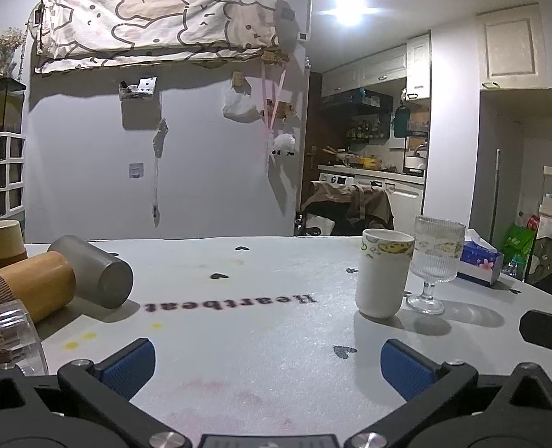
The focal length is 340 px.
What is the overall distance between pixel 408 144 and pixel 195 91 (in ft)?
6.923

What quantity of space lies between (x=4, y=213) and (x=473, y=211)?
86.01 inches

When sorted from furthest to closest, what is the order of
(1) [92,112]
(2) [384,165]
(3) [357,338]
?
(2) [384,165], (1) [92,112], (3) [357,338]

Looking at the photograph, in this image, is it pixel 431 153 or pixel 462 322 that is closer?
pixel 462 322

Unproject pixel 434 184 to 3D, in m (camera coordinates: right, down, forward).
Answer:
(1.005, -0.268, 2.010)

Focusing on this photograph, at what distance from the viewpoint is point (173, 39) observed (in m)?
1.108

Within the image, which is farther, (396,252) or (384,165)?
(384,165)

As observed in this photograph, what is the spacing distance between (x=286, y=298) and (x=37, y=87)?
124.5 cm

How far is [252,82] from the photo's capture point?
127.2 centimetres

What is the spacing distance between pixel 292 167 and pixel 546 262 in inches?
53.21

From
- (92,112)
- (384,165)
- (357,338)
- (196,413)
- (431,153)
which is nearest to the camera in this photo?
(196,413)

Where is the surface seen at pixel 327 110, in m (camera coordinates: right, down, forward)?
(0.548, -1.221, 3.488)

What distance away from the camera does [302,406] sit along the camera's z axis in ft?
0.761

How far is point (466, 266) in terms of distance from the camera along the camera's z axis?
21.96 inches

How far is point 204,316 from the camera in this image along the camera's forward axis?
369 mm

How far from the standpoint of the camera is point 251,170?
1349 millimetres

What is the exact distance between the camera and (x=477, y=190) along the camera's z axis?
1.701 meters

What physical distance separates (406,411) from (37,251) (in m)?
0.693

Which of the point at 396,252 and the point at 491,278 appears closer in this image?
the point at 396,252

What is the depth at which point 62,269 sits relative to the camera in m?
0.326

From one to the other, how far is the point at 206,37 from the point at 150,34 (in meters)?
0.212

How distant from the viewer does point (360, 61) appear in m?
2.824

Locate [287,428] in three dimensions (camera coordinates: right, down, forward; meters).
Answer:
(0.009, 0.140, 0.205)
